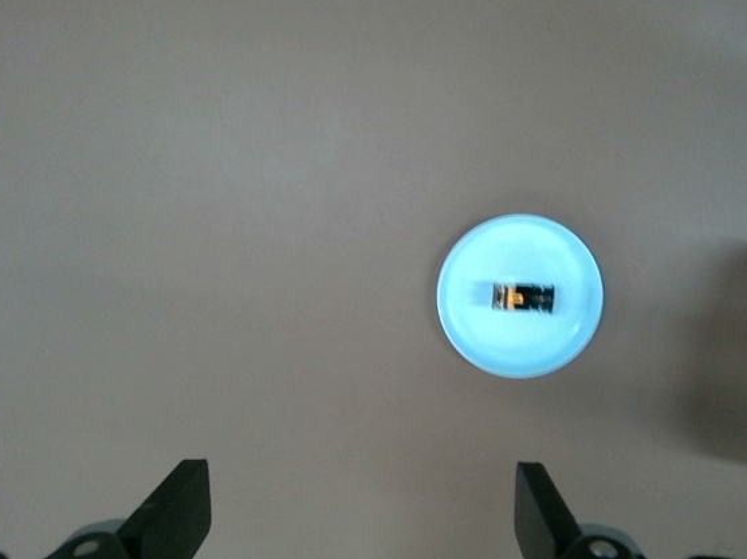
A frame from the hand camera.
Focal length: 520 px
Q1. Say whether the arm needs to shift left or right to align with the switch seen at (522,296). Tell me briefly.
A1. I'm going with right.

Q2. Depth reading at the switch seen at (522,296)? Tell me briefly.
A2. 57.4cm.

Q3. How far above or below the gripper's pointing line is the switch seen at (522,296) in the wrist camera image? Tell me briefly.
A3. Target offset 2.3cm up.

